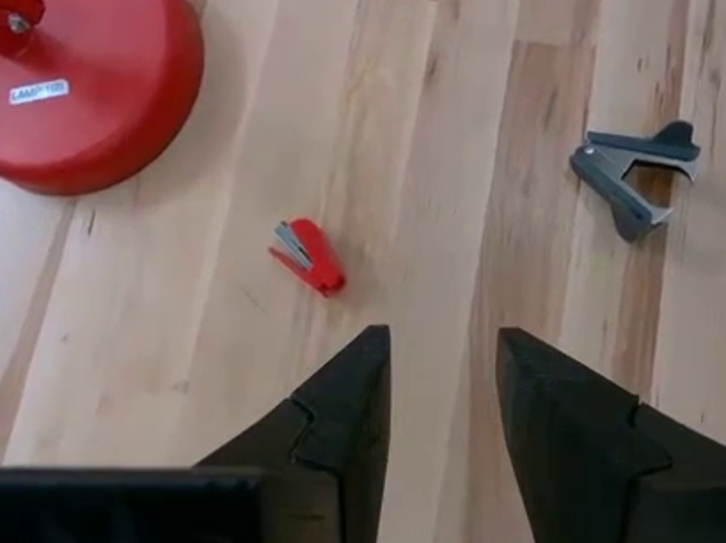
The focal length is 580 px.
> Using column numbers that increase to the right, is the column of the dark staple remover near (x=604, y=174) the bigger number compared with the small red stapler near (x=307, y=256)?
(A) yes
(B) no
(A)
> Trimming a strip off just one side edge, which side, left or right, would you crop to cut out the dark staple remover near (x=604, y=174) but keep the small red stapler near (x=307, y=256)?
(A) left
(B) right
(B)
